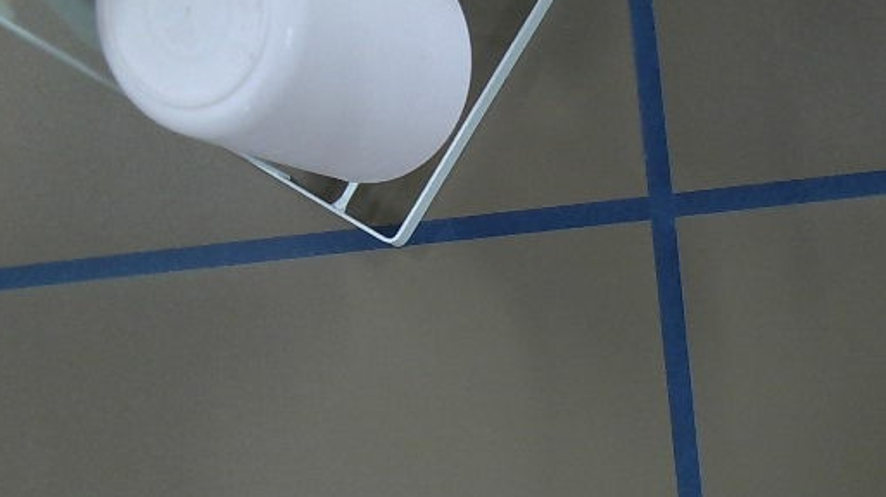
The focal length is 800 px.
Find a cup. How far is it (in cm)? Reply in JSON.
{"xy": [297, 47], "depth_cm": 18.4}
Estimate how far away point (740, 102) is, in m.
0.331
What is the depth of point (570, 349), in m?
0.338
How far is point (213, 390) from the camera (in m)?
0.350
